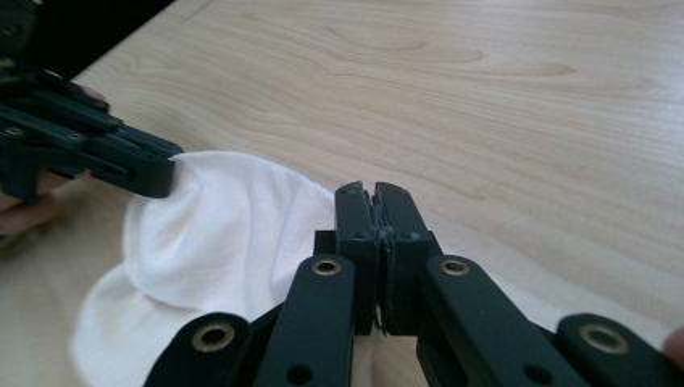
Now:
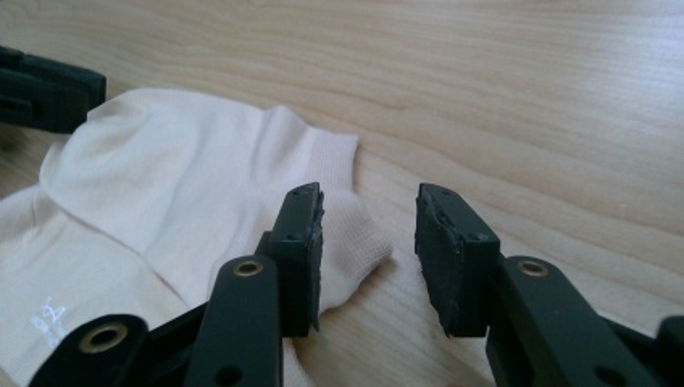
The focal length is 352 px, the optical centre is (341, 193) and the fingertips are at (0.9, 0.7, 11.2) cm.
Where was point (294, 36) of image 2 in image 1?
[370, 109]
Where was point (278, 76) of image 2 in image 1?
[355, 152]
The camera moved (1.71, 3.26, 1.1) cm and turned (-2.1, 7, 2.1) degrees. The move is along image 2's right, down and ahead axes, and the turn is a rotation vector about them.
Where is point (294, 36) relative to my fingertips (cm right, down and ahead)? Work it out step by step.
Match in image 1: (370, 109)
Lens distortion: small
Corrected for the turn = (370, 109) rotated by (2.1, -7, -2.1) degrees = (324, 95)
Disparity in y = 95 - 36 = 59 px
Pixels from centre = 95 - 193 = -98 px
Depth = (focal length × move down - pixels from centre × move ahead) / disparity = (352 × 3.26 - (-98) × 1.1) / 59 = (1147.52 - (-107.8)) / 59 = 1255.32 / 59 = 21.3 cm
Right of the camera = (x - centre x) × depth / focal length = (294 - 341) × 21.3 / 352 = -2.8 cm
Down from the camera = (y - centre y) × depth / focal length = (36 - 193) × 21.3 / 352 = -9.5 cm
From the fingertips = (right, down, depth) - fingertips = (-2.8, -9.5, 21.3) - (0.9, 0.7, 11.2) = (-3.7, -10.2, 10.1) cm
Would closing now pinch that exact spot? no
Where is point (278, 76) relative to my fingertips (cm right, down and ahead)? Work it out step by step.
Match in image 1: (355, 152)
Lens distortion: small
Corrected for the turn = (355, 152) rotated by (2.1, -7, -2.1) degrees = (310, 139)
Disparity in y = 139 - 76 = 63 px
Pixels from centre = 139 - 193 = -54 px
Depth = (focal length × move down - pixels from centre × move ahead) / disparity = (352 × 3.26 - (-54) × 1.1) / 63 = (1147.52 - (-59.4)) / 63 = 1206.92 / 63 = 19.2 cm
Right of the camera = (x - centre x) × depth / focal length = (278 - 341) × 19.2 / 352 = -3.4 cm
Down from the camera = (y - centre y) × depth / focal length = (76 - 193) × 19.2 / 352 = -6.4 cm
From the fingertips = (right, down, depth) - fingertips = (-3.4, -6.4, 19.2) - (0.9, 0.7, 11.2) = (-4.3, -7.1, 8.0) cm
Would closing now pinch that exact spot? no
